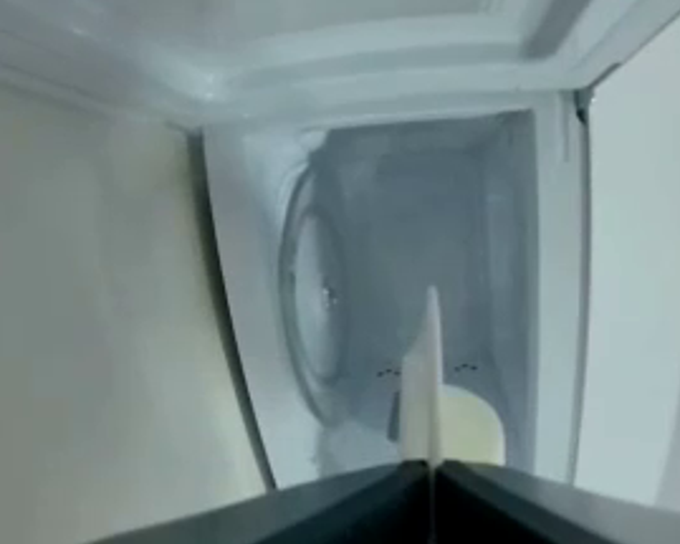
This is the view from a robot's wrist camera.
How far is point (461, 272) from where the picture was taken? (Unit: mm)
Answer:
443
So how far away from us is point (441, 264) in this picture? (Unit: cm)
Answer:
44.8
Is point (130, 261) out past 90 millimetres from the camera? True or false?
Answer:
true
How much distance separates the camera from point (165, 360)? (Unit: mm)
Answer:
231
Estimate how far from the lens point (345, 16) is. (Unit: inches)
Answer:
6.0
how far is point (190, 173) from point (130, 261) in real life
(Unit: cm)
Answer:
7.9
